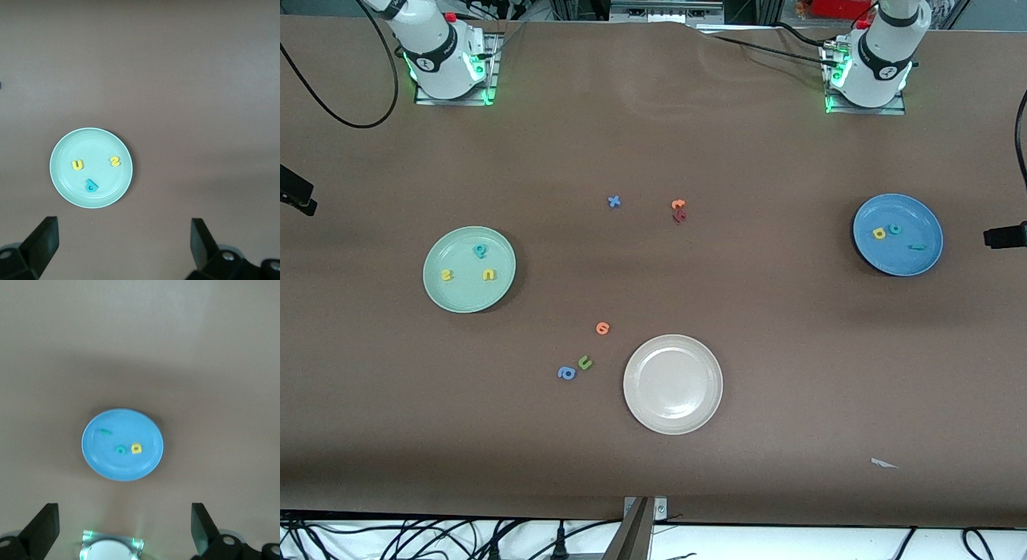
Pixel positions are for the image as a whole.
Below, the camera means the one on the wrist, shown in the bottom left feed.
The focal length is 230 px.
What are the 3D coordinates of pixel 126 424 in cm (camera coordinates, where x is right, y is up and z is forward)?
(-3.2, -1.2, 54.6)

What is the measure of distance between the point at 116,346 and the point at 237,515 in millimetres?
580

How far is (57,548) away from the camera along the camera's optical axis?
2.385 feet

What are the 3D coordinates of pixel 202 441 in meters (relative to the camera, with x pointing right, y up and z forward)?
(0.156, -0.054, 0.567)

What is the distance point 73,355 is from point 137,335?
0.471ft

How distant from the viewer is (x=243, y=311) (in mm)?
452

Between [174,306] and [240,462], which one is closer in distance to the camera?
[174,306]

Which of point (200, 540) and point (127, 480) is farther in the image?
point (127, 480)

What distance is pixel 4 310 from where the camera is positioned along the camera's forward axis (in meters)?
0.46

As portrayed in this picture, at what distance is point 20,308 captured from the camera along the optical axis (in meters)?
0.46

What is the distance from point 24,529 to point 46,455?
0.51 metres

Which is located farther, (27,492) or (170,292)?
(27,492)

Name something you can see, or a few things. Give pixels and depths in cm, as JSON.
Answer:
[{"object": "blue plate", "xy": [126, 467], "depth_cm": 58.8}]

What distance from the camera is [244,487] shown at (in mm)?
622

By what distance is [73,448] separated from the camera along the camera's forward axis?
0.58 m

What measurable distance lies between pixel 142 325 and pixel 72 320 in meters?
0.14

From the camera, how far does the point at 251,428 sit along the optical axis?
21.74 inches

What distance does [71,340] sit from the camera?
0.48 m
